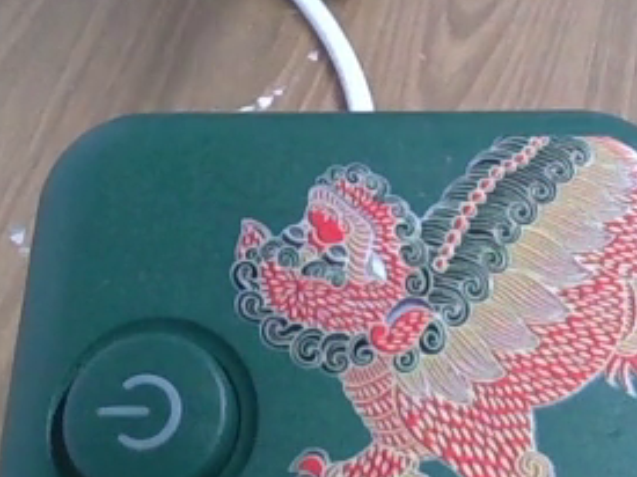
The surface at x=378, y=367 sits 2.7 inches from the camera.
Seen from the camera, the surface at x=318, y=160 lies at a depth of 3.0 inches.
The direct distance between the surface at x=378, y=367 and the surface at x=413, y=362 works out to 0.1 inches.
From the viewpoint of this photo, the surface at x=15, y=33 is 11.8 inches away.
The estimated depth of the surface at x=462, y=309 from the camera is 2.7 inches.
